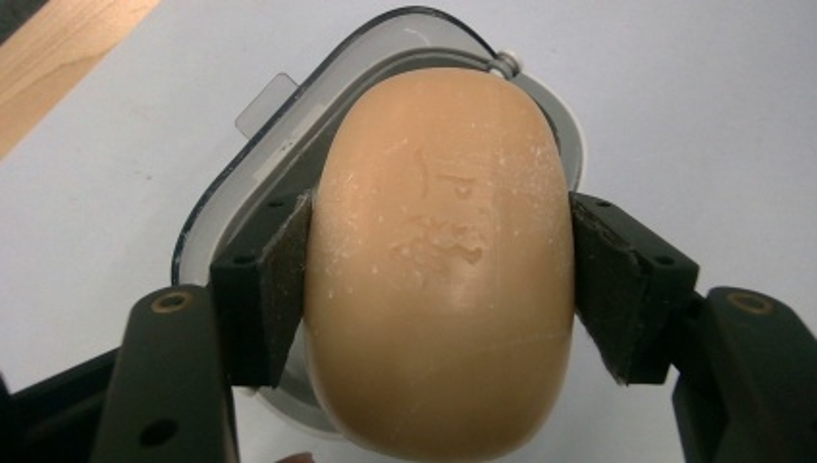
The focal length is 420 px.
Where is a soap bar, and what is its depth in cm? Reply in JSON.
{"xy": [438, 305], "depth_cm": 7.4}
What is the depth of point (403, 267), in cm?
7.5
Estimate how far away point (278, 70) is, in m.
0.19
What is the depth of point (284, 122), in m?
0.12
